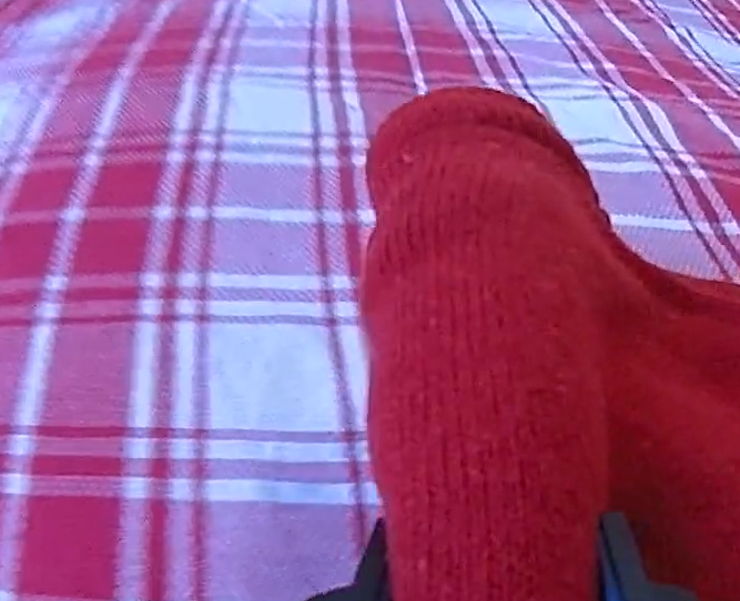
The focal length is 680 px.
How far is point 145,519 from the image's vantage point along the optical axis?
171 millimetres

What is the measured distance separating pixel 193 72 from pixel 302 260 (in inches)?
6.66

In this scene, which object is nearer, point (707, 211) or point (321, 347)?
point (321, 347)

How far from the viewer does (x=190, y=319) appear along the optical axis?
22.3 centimetres

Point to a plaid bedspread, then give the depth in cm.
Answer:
(19, 271), 24.2 cm

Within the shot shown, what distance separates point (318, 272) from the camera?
240 mm

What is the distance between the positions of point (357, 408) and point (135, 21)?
1.156 ft

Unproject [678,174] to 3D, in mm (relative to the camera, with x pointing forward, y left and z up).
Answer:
(297, -145, 63)

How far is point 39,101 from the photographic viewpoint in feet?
1.110

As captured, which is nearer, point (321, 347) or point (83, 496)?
point (83, 496)

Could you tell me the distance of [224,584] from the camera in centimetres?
15.9

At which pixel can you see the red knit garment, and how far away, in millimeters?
[686, 448], 140 millimeters

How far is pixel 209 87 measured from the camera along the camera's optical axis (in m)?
0.337

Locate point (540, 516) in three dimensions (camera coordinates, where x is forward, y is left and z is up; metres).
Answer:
(0.096, -0.025, -0.033)

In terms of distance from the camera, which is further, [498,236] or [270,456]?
[270,456]

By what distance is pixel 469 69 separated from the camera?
362 millimetres

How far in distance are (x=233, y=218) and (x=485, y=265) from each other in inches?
6.11

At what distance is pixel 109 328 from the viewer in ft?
0.721

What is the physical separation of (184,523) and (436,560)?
100mm
